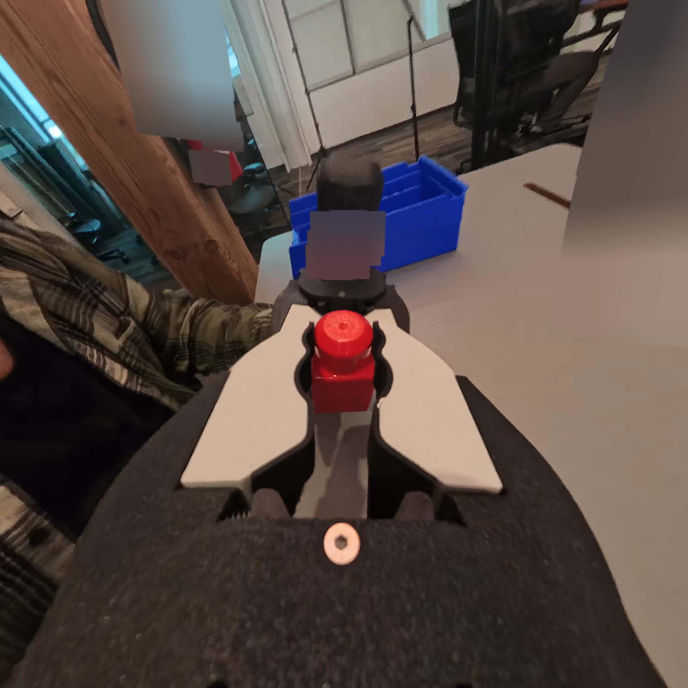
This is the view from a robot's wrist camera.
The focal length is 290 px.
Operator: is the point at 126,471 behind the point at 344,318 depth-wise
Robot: No
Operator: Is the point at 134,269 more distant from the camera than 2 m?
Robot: Yes
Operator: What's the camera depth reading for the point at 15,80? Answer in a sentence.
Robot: Relative to the camera, the point at 15,80 sits at a depth of 3.053 m.
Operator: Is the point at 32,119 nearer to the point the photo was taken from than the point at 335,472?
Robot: No
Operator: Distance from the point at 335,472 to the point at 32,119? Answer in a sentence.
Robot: Taking depth into account, the point at 32,119 and the point at 335,472 are 5.183 m apart.
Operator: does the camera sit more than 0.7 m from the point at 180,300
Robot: No
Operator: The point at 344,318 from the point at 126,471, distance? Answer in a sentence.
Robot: The point at 344,318 and the point at 126,471 are 0.092 m apart.
